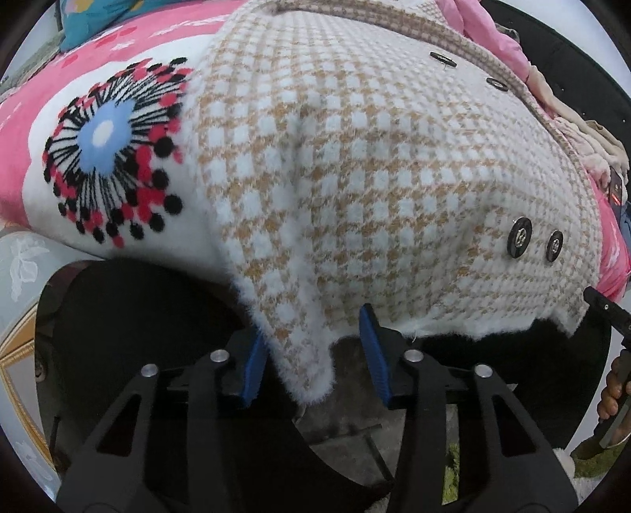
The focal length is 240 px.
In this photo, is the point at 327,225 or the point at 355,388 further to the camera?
the point at 355,388

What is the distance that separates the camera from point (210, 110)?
0.08m

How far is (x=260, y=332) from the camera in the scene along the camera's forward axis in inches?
3.59

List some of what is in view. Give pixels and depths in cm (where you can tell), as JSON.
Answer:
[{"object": "flower motif", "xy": [114, 154]}, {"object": "fuzzy tan-and-white houndstooth coat", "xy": [355, 166], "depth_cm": 9.0}]

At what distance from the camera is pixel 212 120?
7.7cm

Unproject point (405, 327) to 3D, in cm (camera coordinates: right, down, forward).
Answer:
(5.2, 4.5, 13.1)

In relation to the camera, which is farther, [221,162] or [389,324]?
[389,324]

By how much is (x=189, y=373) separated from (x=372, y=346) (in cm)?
6.5

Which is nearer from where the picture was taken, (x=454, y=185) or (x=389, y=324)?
(x=454, y=185)

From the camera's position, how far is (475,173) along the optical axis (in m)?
0.09

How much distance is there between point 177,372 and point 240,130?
3.43 inches

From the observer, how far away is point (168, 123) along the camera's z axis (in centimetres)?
7.7

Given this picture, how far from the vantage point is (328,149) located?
86mm

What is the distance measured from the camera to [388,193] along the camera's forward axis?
3.72 inches

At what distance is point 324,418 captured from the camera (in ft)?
1.57

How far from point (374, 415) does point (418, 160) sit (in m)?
0.61

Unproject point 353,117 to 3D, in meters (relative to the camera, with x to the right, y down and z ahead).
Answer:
(0.014, -0.053, 0.084)

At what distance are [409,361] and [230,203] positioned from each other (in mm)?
81
